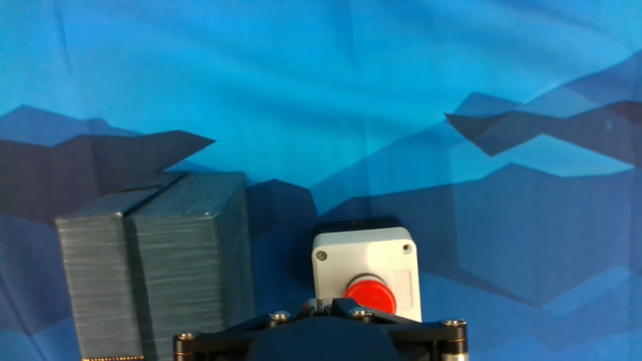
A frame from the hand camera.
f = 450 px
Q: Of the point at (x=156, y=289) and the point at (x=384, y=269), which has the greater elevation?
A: The point at (x=156, y=289)
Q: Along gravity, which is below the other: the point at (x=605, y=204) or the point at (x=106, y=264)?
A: The point at (x=605, y=204)
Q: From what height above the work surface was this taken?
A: 356 mm
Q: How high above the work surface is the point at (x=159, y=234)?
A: 145 mm
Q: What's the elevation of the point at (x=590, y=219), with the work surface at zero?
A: 0 mm
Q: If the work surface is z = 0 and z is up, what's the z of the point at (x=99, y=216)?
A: 151 mm
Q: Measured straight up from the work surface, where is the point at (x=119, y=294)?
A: 151 mm
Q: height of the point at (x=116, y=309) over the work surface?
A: 151 mm
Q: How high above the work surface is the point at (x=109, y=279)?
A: 151 mm
